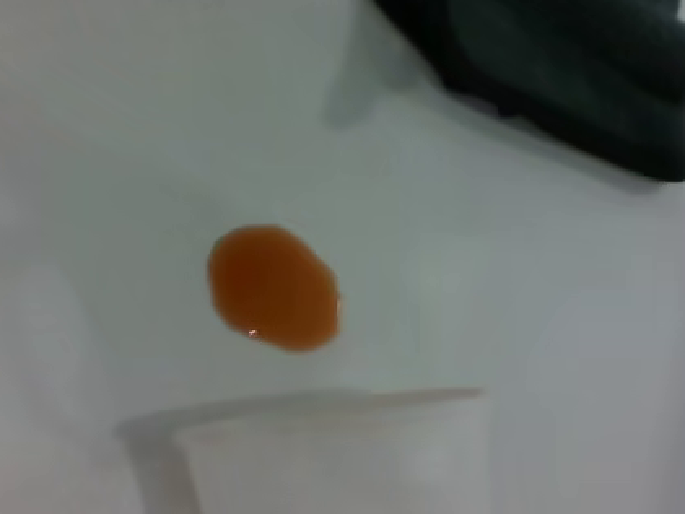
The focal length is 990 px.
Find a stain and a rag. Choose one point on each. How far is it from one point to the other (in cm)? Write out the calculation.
Stain: pixel (272, 288), depth ≈ 28.1 cm
Rag: pixel (558, 5), depth ≈ 32.6 cm
Offset in the image plane ≈ 13.1 cm
Depth offset = 32.6 − 28.1 = 4.5 cm
Distance = √(offset in the image plane² + depth offset²) = √(13.1² + 4.5²) = 13.9 cm
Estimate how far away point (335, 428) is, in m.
0.275
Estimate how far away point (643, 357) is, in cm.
32.0
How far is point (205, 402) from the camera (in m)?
0.265
